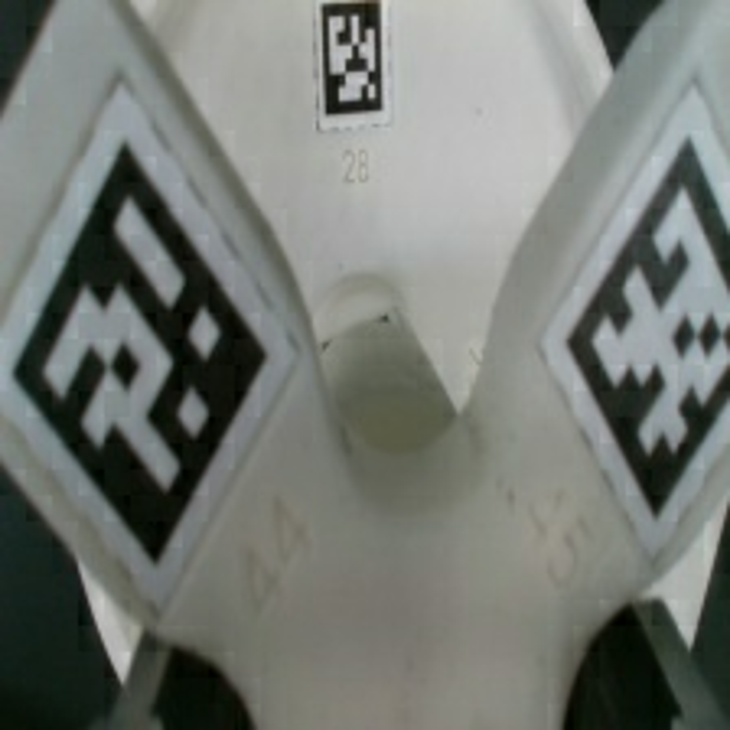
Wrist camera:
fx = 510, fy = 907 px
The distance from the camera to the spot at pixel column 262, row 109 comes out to 17.3 centimeters.
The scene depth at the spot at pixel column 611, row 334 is 6.2 centimeters.
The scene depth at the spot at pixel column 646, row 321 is 6.2 centimeters.
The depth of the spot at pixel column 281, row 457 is 6.2 centimeters.
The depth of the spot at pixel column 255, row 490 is 6.2 centimeters.
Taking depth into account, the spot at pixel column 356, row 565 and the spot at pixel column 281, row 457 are 1.3 centimeters apart.
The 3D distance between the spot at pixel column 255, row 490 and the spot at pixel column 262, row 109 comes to 12.6 centimeters.
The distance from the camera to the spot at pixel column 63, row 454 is 5.8 centimeters.
